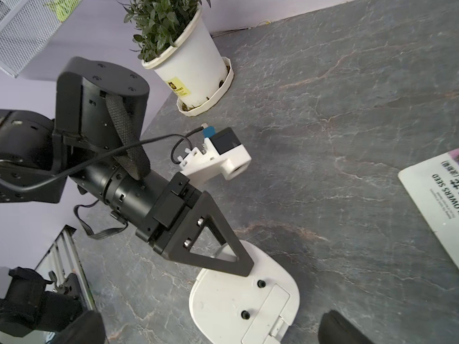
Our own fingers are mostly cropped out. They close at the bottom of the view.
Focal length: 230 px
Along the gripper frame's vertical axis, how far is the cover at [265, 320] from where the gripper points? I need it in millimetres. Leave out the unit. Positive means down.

104

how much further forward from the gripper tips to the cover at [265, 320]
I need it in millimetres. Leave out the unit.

80

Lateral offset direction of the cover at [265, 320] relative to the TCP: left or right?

right

